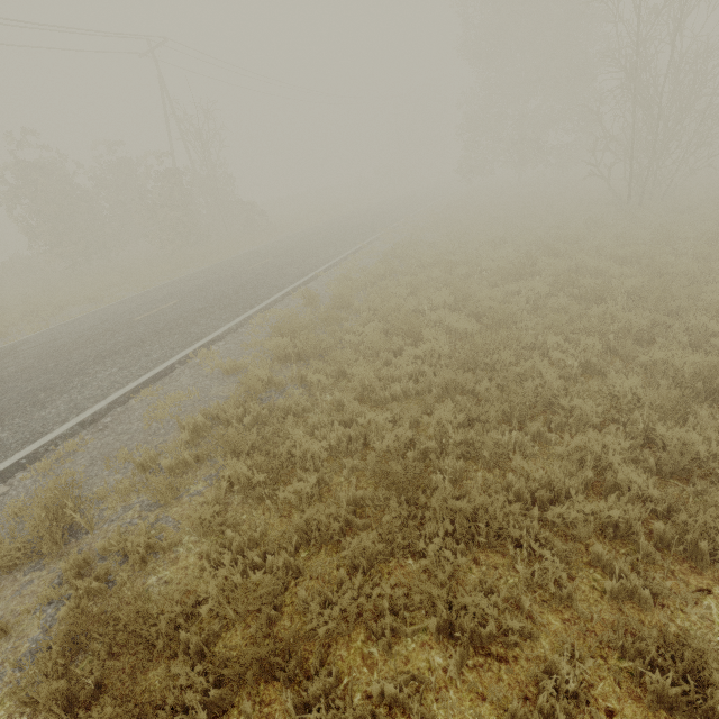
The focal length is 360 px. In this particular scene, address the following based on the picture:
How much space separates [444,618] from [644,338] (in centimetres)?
655

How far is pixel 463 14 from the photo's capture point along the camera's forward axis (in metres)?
25.0

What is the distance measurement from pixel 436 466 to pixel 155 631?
10.9 ft

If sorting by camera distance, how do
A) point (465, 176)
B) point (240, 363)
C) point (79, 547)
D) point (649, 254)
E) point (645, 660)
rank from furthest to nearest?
point (465, 176) > point (649, 254) > point (240, 363) > point (79, 547) > point (645, 660)

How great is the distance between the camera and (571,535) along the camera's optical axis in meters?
3.76

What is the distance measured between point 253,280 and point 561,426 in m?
11.9

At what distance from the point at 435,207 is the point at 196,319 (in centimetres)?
2225

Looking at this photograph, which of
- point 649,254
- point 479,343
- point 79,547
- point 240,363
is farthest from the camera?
point 649,254

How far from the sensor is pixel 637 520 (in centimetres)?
354

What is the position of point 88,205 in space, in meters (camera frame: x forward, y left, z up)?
(22.09, 16.67, 9.49)

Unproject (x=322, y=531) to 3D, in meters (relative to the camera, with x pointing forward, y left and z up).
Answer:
(4.08, 0.41, -1.96)

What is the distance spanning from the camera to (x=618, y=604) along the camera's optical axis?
3223 millimetres

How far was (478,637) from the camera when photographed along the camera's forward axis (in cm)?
302

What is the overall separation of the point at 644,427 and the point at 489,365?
8.23ft

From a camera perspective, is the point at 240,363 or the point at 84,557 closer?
the point at 84,557

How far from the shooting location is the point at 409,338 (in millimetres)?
7961

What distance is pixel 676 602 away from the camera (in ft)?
10.3

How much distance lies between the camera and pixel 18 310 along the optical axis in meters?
15.3

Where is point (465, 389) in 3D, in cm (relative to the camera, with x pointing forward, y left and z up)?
(580, -171, -48)

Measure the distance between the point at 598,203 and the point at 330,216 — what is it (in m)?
21.1

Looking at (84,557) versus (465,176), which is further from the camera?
(465,176)

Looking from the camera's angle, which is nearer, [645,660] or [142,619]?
[645,660]
